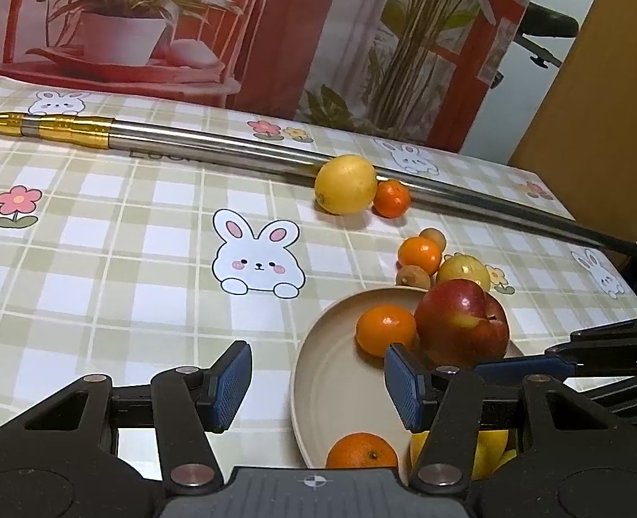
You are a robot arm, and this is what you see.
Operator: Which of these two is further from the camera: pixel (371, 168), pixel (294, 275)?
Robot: pixel (371, 168)
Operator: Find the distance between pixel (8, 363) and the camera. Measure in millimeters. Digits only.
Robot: 177
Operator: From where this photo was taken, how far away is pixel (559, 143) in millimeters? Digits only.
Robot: 624
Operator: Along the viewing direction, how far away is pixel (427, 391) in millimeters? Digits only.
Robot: 98
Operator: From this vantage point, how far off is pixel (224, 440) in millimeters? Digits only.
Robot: 198
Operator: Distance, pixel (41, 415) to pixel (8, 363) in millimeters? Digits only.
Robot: 155
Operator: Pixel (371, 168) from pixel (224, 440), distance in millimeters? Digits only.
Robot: 252
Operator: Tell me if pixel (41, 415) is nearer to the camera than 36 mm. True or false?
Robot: false
